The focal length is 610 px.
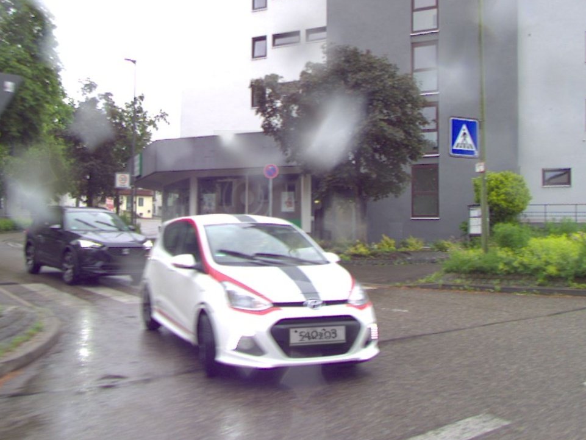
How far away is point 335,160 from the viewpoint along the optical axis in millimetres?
20287

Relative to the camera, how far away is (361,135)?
59.6 feet

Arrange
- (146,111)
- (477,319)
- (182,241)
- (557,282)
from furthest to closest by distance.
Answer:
(146,111) > (557,282) > (477,319) > (182,241)

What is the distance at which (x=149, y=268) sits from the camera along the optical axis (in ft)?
25.6

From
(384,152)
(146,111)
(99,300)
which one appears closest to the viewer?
(99,300)

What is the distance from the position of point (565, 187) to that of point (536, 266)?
16.4m

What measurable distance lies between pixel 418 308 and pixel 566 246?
461cm

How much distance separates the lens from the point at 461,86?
28282 mm

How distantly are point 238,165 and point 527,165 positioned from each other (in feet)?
40.7

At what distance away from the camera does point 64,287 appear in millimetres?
11552

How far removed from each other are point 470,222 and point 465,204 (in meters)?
2.71

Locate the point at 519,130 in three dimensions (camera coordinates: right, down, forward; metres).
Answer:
(9.40, -3.65, 27.50)

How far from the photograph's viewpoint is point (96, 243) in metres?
12.1

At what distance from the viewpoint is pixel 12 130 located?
73.5ft

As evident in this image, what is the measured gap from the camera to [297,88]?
1898 centimetres

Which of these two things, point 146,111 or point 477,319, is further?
point 146,111

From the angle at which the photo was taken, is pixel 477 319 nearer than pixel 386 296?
Yes

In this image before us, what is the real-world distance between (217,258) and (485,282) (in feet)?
22.7

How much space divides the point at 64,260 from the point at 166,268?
628 cm

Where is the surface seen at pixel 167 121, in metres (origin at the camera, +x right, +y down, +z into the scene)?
(-9.52, -7.21, 45.10)

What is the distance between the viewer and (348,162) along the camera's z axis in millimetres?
19057

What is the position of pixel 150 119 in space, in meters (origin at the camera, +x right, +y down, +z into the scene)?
(-10.59, -7.19, 43.65)

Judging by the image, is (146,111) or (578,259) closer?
(578,259)
